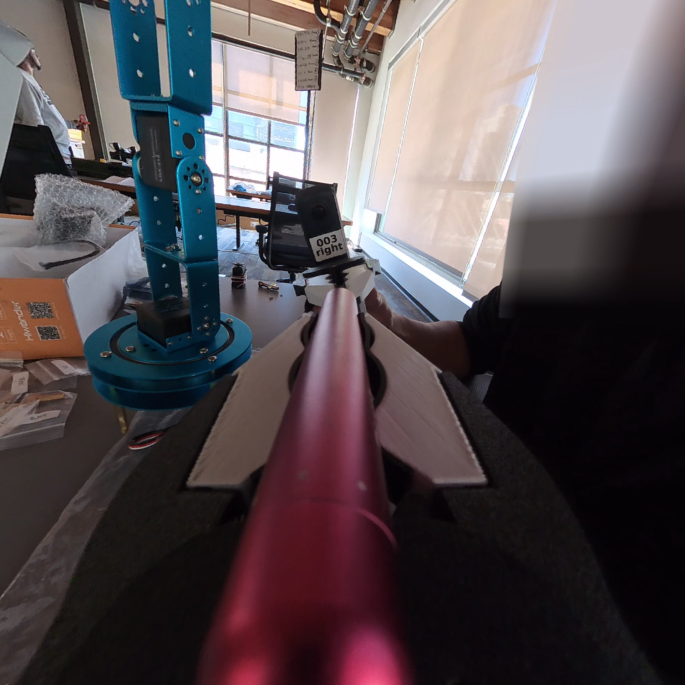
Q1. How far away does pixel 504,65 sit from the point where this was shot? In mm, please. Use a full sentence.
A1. Measured from the camera, pixel 504,65 is 2086 mm away.

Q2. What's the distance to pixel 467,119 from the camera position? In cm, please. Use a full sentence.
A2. Pixel 467,119 sits 248.3 cm from the camera.

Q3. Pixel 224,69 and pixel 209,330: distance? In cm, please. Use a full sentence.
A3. Taking depth into account, pixel 224,69 and pixel 209,330 are 671.1 cm apart.

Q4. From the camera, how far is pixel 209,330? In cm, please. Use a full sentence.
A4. From where the picture was taken, pixel 209,330 is about 23.5 cm away.

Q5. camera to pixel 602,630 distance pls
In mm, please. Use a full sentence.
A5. Seen from the camera, pixel 602,630 lies at a depth of 43 mm.

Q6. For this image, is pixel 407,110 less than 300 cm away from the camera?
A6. Nope

